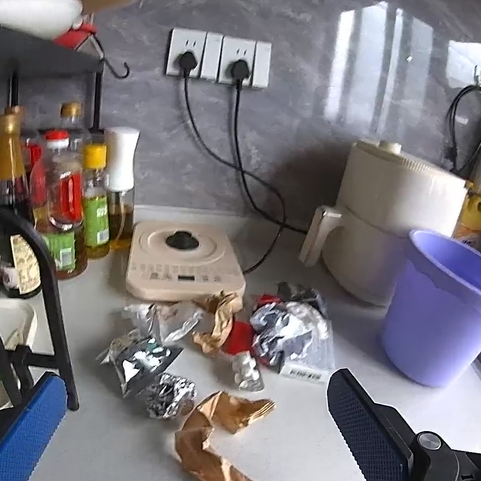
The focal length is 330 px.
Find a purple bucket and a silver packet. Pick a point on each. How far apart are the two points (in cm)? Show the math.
Purple bucket: at (453, 299), depth ≈ 28.6 cm
Silver packet: at (169, 396), depth ≈ 28.4 cm
Offset in the image plane ≈ 32.2 cm
Depth offset = 28.6 − 28.4 = 0.2 cm
Total distance = √(offset in the image plane² + depth offset²) = √(32.2² + 0.2²) = 32.2 cm
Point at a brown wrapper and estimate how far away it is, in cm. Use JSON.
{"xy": [235, 413], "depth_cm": 28.5}
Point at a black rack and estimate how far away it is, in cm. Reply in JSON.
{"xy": [0, 52], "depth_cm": 16.8}
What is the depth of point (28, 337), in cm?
33.8
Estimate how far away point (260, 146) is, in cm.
56.8
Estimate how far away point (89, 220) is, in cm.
49.3
